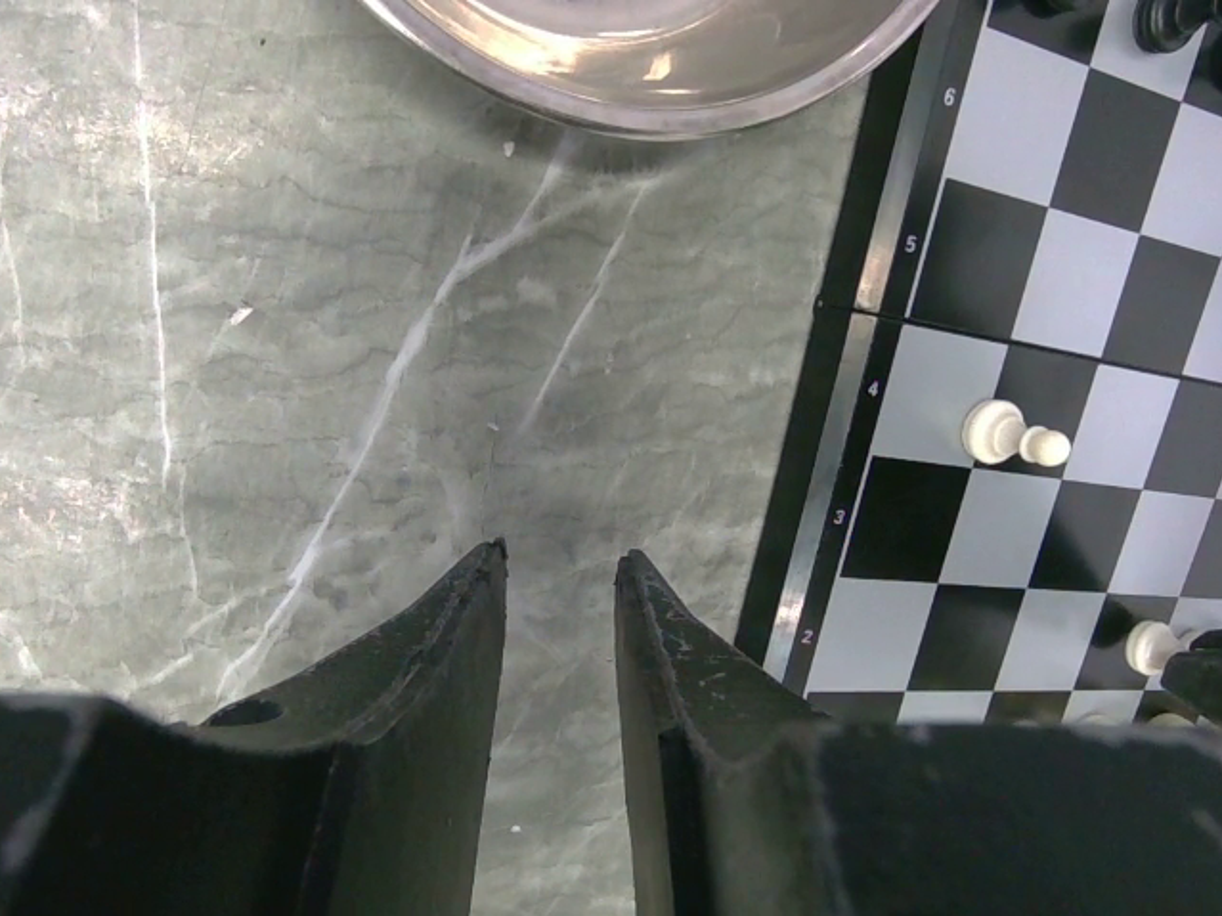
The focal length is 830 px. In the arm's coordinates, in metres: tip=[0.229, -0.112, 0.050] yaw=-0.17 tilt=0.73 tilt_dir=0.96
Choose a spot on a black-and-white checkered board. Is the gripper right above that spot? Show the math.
Black-and-white checkered board: at (1159, 295)
Spot straight below the gripper: (500, 499)
Error right in the picture ≈ 0.171 m
Error up in the picture ≈ 0.047 m
Picture right, in the arm's axes = (cos(yaw), sin(yaw)) = (cos(-0.17), sin(-0.17)) = (0.986, -0.169)
Picture up, in the arm's axes = (-sin(yaw), cos(yaw)) = (0.169, 0.986)
Move = error right × picture right + error up × picture up = 0.171 × (0.986, -0.169) + 0.047 × (0.169, 0.986) = (0.177, 0.017) m
New position = tip + move = (0.229, -0.112) + (0.177, 0.017) = (0.406, -0.095) m
Length of the move = √(0.177² + 0.017²) = 0.178 m
Lined up (within 0.02 m)? 0.178 ≥ 0.02, so no
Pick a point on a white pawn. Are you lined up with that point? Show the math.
White pawn: at (997, 435)
Spot straight below the gripper: (500, 499)
Error right in the picture ≈ 0.116 m
Error up in the picture ≈ 0.013 m
Picture right, in the arm's axes = (cos(yaw), sin(yaw)) = (cos(-0.17), sin(-0.17)) = (0.986, -0.169)
Picture up, in the arm's axes = (-sin(yaw), cos(yaw)) = (0.169, 0.986)
Move = error right × picture right + error up × picture up = 0.116 × (0.986, -0.169) + 0.013 × (0.169, 0.986) = (0.117, -0.007) m
New position = tip + move = (0.229, -0.112) + (0.117, -0.007) = (0.346, -0.119) m
Length of the move = √(0.117² + (-0.007)²) = 0.117 m
Lined up (within 0.02 m)? 0.117 ≥ 0.02, so no
